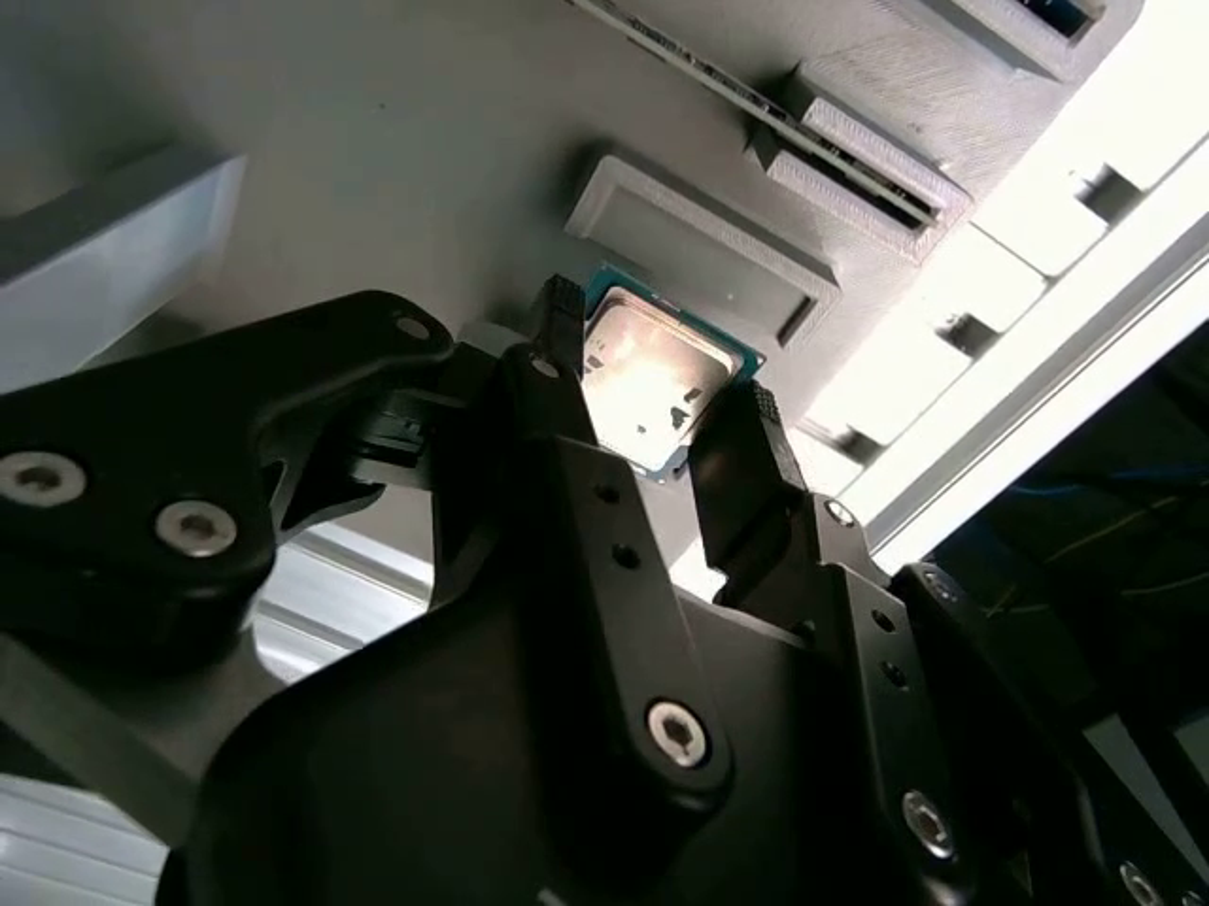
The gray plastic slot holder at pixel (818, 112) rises 2.6 cm from the tabletop.
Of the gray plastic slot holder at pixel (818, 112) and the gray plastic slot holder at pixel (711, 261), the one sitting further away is the gray plastic slot holder at pixel (711, 261).
